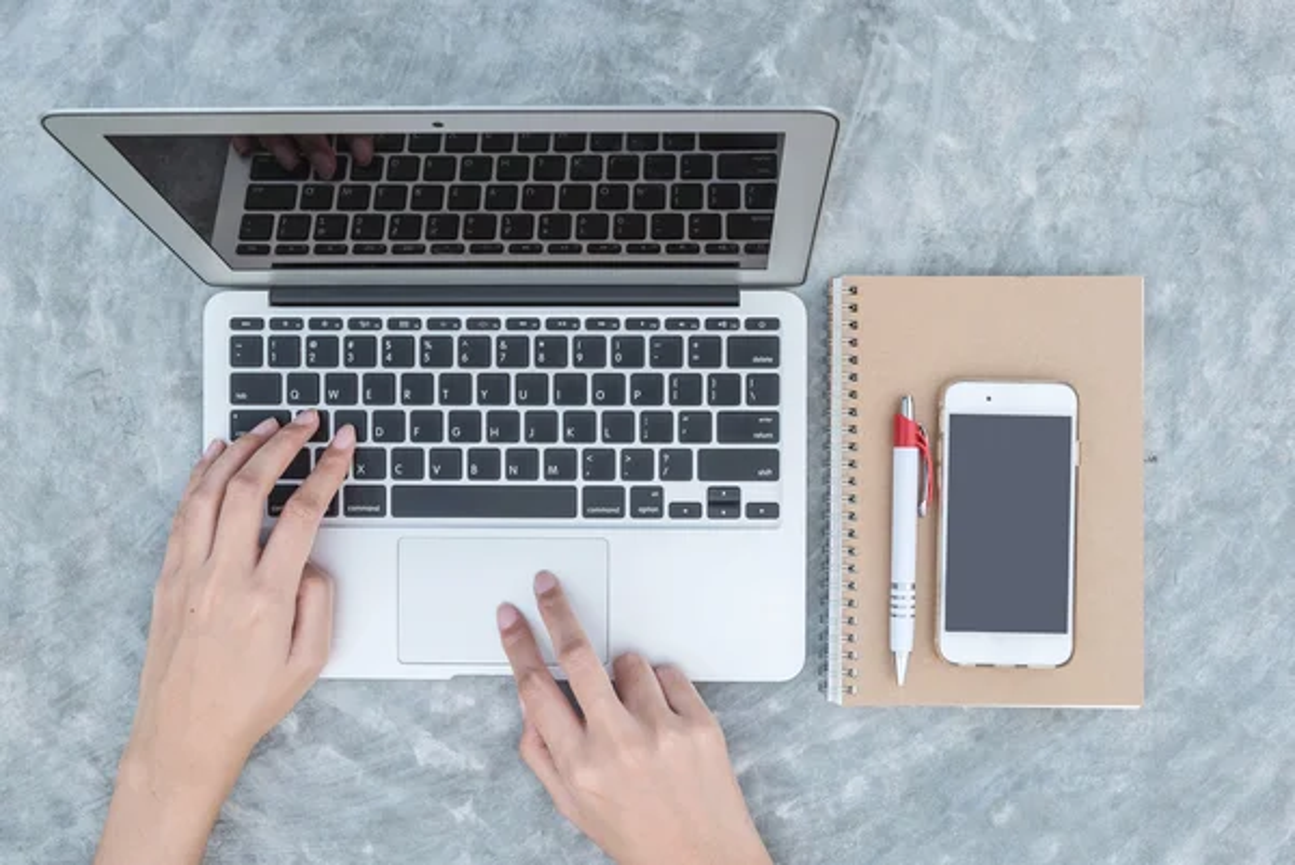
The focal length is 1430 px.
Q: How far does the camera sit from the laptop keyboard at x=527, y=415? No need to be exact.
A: 673 millimeters
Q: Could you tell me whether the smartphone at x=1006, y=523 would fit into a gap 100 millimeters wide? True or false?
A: true
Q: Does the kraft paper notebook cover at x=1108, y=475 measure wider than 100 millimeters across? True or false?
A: true
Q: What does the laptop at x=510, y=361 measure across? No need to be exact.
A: 303 millimeters
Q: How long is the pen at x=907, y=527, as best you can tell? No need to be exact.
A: 135 millimeters
